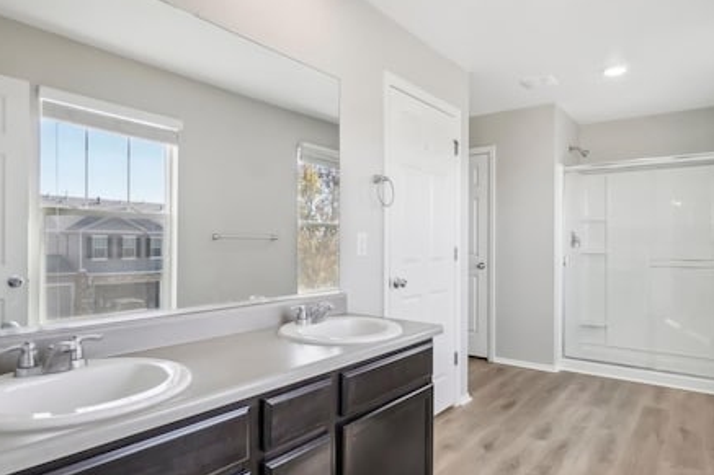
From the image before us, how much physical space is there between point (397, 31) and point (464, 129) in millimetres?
952

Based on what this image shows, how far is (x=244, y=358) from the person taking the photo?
1427 mm

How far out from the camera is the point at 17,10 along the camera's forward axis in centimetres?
132

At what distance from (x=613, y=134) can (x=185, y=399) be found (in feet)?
16.0

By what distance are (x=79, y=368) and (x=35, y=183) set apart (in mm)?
520

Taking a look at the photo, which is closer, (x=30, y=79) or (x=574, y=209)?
(x=30, y=79)

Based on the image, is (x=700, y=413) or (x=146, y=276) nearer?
(x=146, y=276)

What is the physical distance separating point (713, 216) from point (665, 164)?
575 mm

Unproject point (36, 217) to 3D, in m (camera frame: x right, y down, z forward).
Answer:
(-0.87, -0.05, 1.32)

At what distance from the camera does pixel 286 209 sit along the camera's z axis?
2042mm

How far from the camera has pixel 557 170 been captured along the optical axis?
413 centimetres

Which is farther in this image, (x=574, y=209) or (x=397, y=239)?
(x=574, y=209)

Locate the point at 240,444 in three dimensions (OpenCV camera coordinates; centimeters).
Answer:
(-29, 52, 116)

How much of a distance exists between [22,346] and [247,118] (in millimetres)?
1110

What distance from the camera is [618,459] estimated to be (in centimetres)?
242

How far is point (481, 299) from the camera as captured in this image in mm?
4483

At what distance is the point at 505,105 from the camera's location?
422 centimetres

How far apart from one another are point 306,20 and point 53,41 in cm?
107

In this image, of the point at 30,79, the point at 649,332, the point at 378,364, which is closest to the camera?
the point at 30,79

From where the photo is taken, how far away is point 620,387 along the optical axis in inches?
143

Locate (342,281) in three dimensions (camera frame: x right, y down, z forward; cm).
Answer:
(-7, 22, 230)

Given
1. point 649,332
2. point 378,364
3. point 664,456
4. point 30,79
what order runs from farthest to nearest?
point 649,332 > point 664,456 > point 378,364 > point 30,79

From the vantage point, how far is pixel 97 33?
148 centimetres
